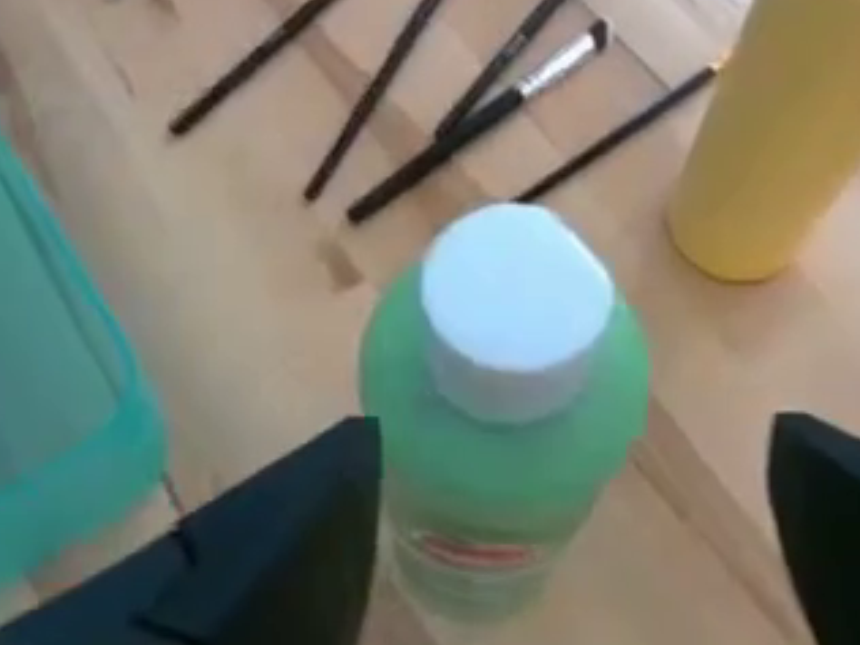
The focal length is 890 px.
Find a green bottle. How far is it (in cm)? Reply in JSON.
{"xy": [502, 346], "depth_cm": 11.9}
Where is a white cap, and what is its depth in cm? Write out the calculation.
Position in the image: (513, 278)
Opposite edges: (517, 205), (517, 423)
Size in pixels = 423 - 205 = 218 px
Physical size ≈ 3.2 cm
Depth = focal length × physical size / size in pixels = 890 × 3.2 / 218 = 13.1 cm
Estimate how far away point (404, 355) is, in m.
0.140
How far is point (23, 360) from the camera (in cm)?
28.1
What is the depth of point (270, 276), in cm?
30.2
